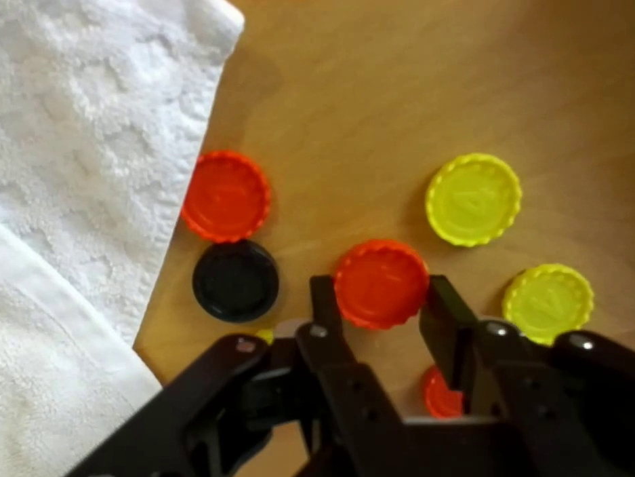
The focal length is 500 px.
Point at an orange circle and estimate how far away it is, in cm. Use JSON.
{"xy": [382, 271], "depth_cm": 17.2}
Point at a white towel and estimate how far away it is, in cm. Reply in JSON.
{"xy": [25, 170], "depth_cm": 16.2}
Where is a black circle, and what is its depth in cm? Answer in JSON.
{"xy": [236, 280], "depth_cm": 18.1}
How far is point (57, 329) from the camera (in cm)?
18.4
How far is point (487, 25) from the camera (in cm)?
15.3
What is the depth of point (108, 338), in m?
0.187
